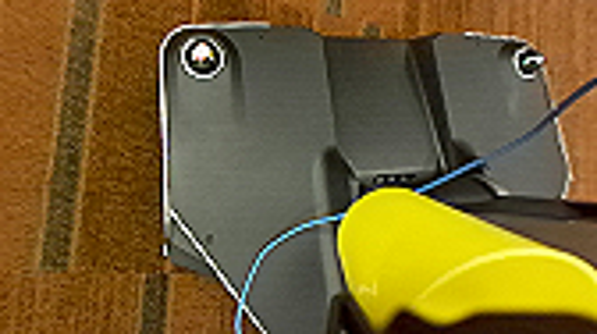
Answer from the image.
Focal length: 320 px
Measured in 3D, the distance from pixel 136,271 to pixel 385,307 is 62 centimetres.
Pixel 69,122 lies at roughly 62 centimetres from the camera.
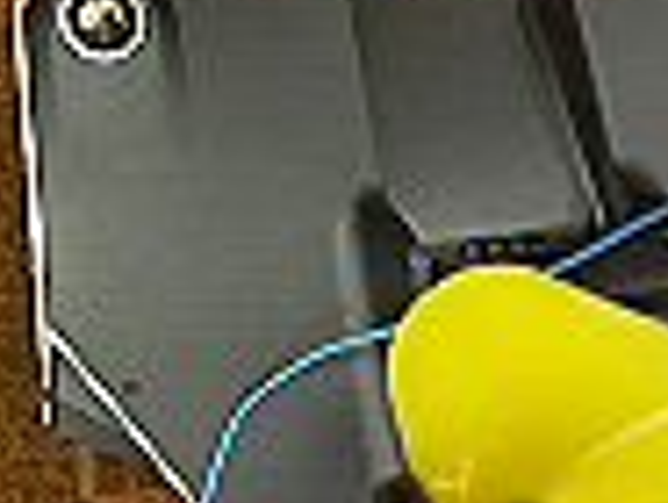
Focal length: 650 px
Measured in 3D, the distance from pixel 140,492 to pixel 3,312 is 23 centimetres.
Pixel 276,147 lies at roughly 42 centimetres from the camera.
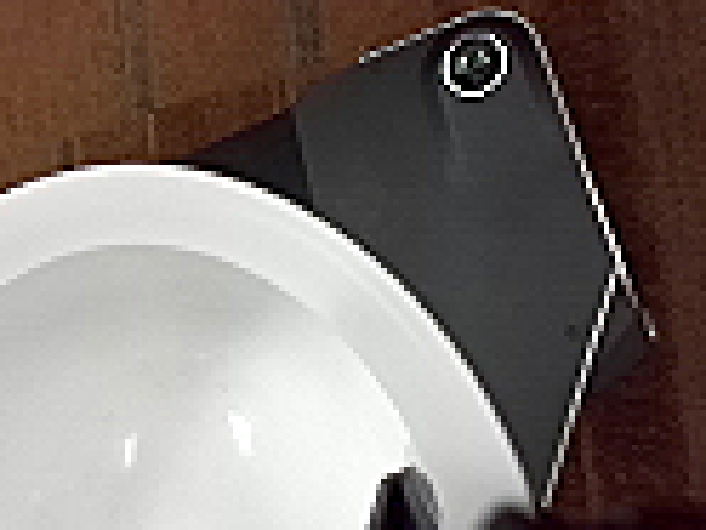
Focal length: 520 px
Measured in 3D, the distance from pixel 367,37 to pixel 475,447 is 71 centimetres.
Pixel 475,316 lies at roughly 40 centimetres from the camera.
